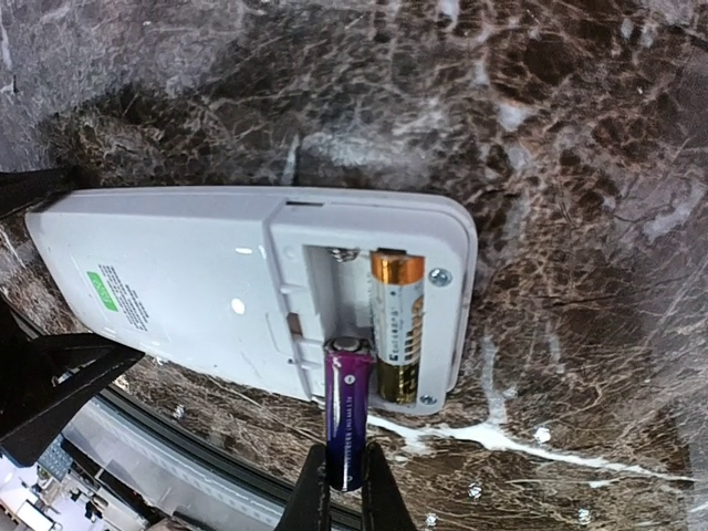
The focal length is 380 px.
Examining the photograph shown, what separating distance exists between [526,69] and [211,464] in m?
0.26

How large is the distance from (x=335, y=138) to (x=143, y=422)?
0.24 meters

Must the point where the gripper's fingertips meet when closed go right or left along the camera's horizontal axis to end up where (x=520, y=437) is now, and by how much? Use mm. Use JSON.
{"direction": "right", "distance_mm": 54}

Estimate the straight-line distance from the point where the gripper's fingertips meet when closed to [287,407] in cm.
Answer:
4.5

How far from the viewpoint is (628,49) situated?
0.04m

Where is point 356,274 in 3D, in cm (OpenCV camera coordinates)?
(0.3, 0.2, 7.5)

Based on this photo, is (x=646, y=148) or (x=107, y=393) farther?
(x=107, y=393)

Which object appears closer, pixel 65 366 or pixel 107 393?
pixel 65 366

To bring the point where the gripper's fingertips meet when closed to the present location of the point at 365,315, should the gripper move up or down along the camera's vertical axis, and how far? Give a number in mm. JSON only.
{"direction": "up", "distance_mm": 41}

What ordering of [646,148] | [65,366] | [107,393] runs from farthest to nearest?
1. [107,393]
2. [65,366]
3. [646,148]

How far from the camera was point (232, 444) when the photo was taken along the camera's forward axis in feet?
0.58

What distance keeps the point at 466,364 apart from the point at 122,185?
0.11m

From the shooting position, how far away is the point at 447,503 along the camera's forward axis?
14.2cm

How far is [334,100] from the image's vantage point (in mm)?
65

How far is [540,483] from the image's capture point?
113mm

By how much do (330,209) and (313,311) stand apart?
0.069 feet

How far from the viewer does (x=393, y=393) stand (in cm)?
8.1

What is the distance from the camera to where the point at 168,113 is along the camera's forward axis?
7.8 cm

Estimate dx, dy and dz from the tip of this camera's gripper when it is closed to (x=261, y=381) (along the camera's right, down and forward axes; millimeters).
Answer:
(-22, -22, 1)

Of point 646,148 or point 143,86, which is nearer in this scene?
point 646,148

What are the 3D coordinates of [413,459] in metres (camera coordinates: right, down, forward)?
(0.026, 0.071, 0.126)

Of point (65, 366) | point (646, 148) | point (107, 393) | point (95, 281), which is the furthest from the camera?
point (107, 393)

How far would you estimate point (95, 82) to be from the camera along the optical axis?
0.261ft

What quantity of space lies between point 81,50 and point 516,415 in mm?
160

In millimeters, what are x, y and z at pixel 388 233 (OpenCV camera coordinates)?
(7, -5, 61)

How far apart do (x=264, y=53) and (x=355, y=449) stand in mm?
89

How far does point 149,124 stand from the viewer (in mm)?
82
